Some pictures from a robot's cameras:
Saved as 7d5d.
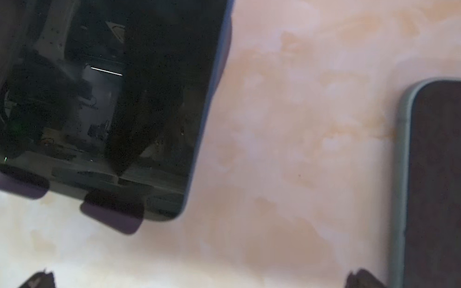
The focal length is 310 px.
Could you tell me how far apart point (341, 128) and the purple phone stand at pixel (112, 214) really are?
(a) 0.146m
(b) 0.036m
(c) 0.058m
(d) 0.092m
(d)
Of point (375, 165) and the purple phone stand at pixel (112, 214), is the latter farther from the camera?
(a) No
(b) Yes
(a)
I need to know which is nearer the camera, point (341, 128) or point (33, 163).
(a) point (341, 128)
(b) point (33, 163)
(b)
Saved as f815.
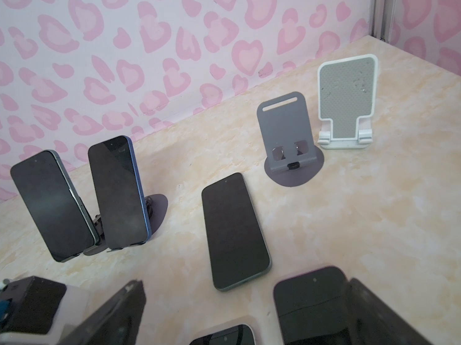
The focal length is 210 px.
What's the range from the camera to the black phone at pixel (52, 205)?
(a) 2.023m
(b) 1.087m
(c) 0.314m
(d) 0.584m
(c)
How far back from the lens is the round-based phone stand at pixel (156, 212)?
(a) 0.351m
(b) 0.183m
(a)
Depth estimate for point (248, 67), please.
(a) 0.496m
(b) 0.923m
(a)
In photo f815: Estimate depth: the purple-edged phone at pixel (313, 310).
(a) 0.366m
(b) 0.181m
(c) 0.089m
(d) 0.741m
(b)
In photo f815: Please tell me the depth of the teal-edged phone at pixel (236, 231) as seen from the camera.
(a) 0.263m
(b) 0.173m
(a)
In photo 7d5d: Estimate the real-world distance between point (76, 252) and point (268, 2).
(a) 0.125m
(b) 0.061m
(a)
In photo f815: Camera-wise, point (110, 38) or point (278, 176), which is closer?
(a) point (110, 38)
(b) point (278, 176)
(b)
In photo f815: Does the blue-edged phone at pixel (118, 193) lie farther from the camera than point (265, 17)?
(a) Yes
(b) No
(b)
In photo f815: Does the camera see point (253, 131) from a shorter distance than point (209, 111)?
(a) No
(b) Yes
(b)
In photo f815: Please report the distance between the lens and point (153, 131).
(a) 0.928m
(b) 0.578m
(b)
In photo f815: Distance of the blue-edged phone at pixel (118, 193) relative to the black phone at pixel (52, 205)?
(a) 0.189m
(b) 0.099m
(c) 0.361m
(b)
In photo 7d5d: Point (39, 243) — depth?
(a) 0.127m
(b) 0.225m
(a)
